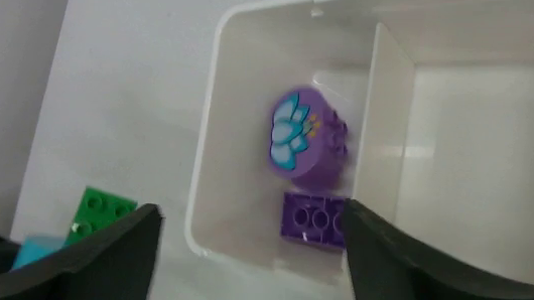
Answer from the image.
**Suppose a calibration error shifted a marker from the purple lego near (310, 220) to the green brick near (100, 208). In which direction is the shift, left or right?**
left

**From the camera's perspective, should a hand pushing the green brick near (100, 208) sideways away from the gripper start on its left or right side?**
right

